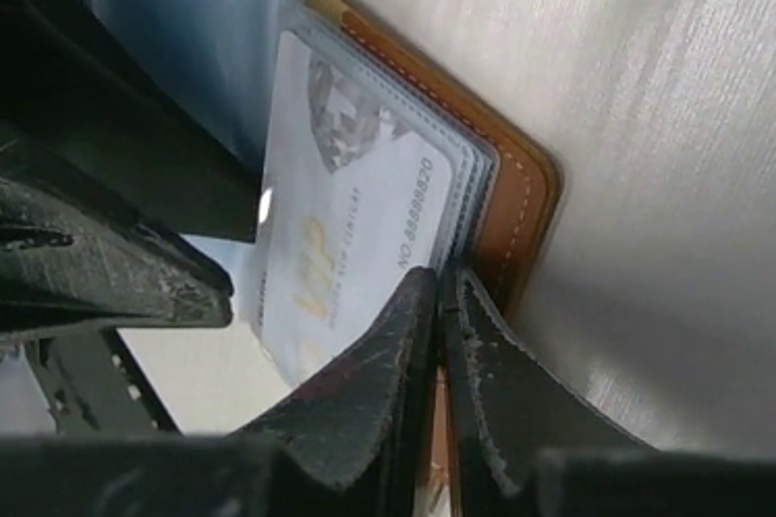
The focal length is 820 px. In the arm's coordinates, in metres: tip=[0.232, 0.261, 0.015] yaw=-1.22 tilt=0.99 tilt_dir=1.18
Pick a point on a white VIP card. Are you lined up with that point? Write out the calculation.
White VIP card: at (372, 185)
Where the gripper would land if lowered vertically: (466, 274)
Offset right in the picture ≈ -0.017 m
Offset up in the picture ≈ 0.015 m
Picture right, in the arm's axes = (cos(yaw), sin(yaw)) = (cos(-1.22), sin(-1.22)) = (0.344, -0.939)
Picture up, in the arm's axes = (-sin(yaw), cos(yaw)) = (0.939, 0.344)
Move = offset right × picture right + offset up × picture up = -0.017 × (0.344, -0.939) + 0.015 × (0.939, 0.344) = (0.008, 0.021) m
Goal = tip + move = (0.232, 0.261) + (0.008, 0.021) = (0.240, 0.282) m
Distance to move = √(0.008² + 0.021²) = 0.022 m
Lined up (within 0.02 m)? 0.022 ≥ 0.02, so no
